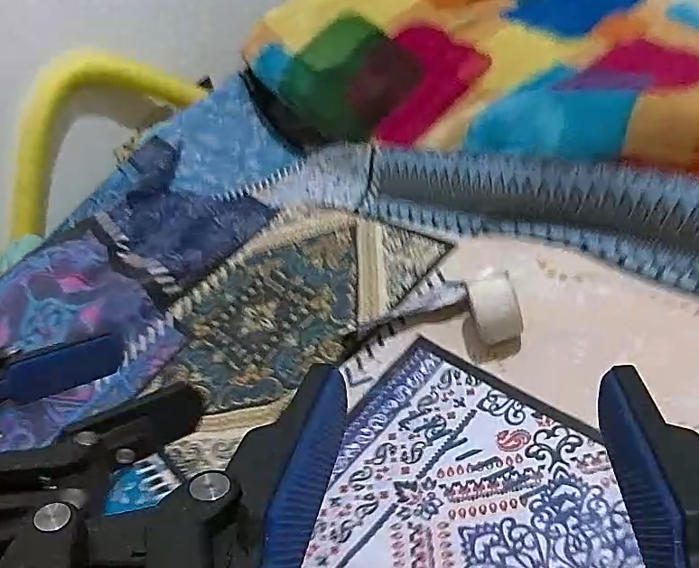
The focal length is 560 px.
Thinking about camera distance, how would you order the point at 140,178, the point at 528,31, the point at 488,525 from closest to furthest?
the point at 488,525 → the point at 528,31 → the point at 140,178

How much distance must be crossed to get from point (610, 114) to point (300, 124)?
0.437 m

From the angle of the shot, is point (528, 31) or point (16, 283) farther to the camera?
point (528, 31)

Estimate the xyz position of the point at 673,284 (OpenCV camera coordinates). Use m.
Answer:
(0.228, 0.004, 0.348)

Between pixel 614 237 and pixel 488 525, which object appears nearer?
pixel 488 525

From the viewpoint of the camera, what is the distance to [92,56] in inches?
40.96

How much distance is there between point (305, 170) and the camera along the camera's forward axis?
68.4 cm

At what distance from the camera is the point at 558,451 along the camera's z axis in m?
0.254

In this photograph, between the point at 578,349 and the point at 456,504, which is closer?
the point at 456,504

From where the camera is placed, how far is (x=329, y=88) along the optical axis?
61.3cm

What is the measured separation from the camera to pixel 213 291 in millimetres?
440

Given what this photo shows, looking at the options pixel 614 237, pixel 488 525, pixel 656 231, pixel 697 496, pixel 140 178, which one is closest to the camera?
pixel 697 496

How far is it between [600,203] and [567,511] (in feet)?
0.792

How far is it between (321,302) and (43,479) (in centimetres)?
27.5

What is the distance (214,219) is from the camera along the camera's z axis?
50.3 centimetres

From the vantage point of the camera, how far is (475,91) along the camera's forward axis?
1.725 ft

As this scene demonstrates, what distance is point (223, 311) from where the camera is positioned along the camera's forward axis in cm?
41.7

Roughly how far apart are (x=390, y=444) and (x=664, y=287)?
22.8cm

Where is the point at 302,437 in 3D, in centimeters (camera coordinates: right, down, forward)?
(-1.0, 2.9, 10.2)

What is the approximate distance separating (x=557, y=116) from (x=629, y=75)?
84mm

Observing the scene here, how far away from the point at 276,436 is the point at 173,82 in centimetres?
122.7

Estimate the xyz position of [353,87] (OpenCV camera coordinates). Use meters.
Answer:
(-0.001, -0.219, 0.600)

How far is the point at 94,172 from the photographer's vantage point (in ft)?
3.814
